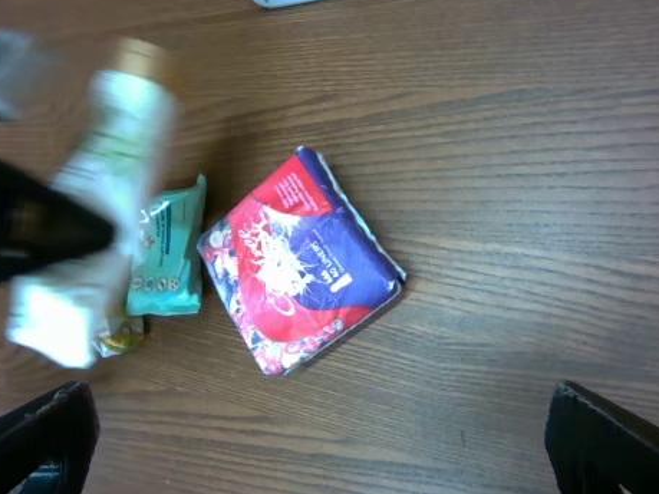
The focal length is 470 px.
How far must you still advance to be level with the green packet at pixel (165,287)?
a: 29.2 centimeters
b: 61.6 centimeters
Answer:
a
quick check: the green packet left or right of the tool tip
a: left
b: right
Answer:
a
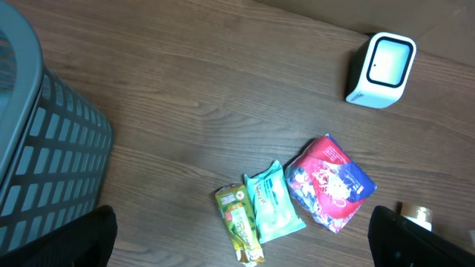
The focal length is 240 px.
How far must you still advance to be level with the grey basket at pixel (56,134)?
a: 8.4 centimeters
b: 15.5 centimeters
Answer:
b
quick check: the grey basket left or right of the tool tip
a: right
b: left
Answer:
b
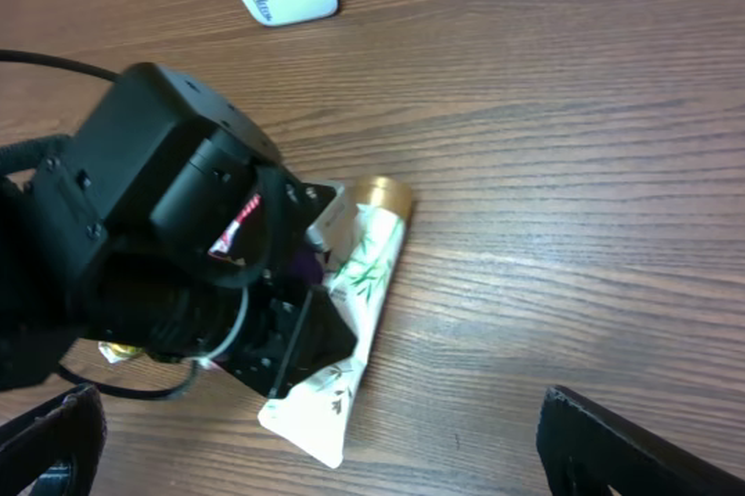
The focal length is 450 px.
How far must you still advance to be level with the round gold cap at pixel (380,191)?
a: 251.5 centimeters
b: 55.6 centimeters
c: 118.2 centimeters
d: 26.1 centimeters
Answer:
d
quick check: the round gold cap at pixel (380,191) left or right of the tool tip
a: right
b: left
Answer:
a
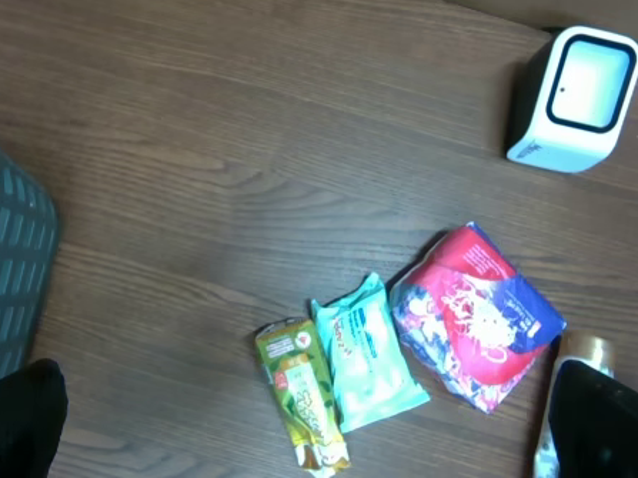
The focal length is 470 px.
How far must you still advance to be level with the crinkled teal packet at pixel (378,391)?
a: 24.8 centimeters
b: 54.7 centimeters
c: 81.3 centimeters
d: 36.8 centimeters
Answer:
a
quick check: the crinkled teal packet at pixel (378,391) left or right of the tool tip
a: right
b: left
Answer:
a
